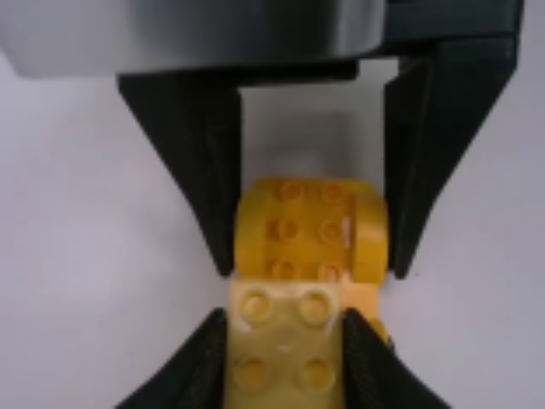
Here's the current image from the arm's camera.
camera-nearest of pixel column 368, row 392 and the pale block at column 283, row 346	pixel column 368, row 392
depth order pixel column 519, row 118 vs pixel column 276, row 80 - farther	pixel column 519, row 118
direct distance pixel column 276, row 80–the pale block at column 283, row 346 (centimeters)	9.5
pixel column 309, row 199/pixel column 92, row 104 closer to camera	pixel column 309, row 199
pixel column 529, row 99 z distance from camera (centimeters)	16.4
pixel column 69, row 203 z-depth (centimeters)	16.8
